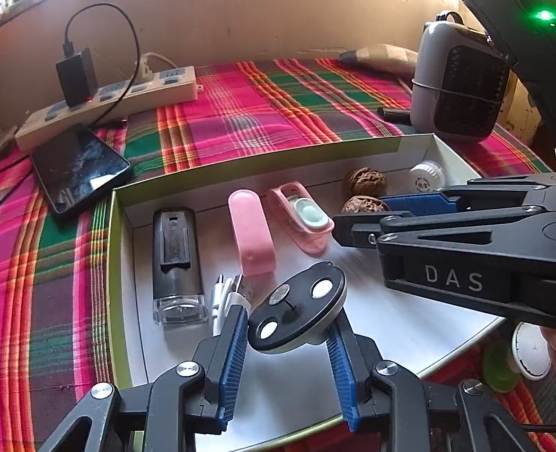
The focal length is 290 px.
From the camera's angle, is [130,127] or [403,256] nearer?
[403,256]

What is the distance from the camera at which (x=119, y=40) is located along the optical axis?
0.345 m

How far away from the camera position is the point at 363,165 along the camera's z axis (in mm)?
207

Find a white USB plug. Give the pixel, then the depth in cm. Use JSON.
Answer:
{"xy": [229, 291], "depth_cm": 13.5}

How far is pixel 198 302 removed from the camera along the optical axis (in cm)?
12.3

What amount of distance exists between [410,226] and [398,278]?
1.01 inches

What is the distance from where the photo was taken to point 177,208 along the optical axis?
6.35 inches

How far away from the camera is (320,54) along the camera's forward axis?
0.486 metres

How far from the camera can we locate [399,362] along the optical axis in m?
0.123

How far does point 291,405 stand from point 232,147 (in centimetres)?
19.7

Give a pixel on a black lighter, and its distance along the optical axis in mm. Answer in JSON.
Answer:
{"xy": [177, 263], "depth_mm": 132}

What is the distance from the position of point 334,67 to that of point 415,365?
1.511 ft

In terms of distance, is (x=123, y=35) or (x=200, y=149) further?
(x=123, y=35)

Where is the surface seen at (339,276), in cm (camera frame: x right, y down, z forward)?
(2.3, 1.9, 10.8)

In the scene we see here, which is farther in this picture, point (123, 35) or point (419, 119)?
point (123, 35)

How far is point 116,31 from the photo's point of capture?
33.4 centimetres

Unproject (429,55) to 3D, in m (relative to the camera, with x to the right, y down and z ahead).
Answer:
(0.141, -0.162, 0.213)

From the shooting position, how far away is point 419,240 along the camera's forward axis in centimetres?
8.3

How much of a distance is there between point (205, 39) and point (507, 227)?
19.53 inches
